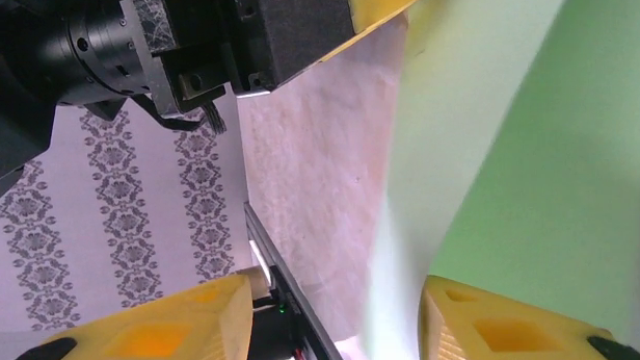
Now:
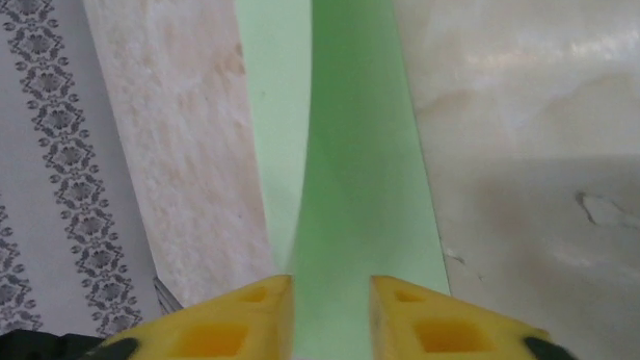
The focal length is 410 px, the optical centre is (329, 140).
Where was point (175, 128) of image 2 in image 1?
hidden
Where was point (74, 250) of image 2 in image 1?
[180, 162]
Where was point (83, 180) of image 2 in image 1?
hidden
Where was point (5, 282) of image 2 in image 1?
[123, 179]
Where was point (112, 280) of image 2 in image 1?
[209, 196]
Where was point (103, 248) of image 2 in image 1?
[204, 165]
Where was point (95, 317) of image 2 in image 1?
[190, 226]
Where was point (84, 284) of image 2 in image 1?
[185, 195]
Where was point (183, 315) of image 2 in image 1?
on the gripper
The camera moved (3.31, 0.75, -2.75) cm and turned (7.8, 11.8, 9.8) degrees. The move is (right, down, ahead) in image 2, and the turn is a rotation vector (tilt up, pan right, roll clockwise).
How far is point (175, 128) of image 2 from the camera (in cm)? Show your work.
Same point in image 1: hidden, so can't triangulate
Estimated depth ≈ 36.0 cm
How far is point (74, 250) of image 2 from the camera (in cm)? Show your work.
Same point in image 1: (180, 162)
Lens distortion: small
Corrected for the turn = (180, 162) rotated by (-7.8, -11.8, -9.8) degrees = (83, 260)
Parallax in y = 260 − 250 = 10 px
Pixels from centre = 260 − 140 = 120 px
Depth = (focal length × move down − pixels from centre × move ahead) / parallax = (410 × 0.75 − 120 × (-2.75)) / 10 = (307.5 − (-330)) / 10 = 637.5 / 10 = 63.8 cm
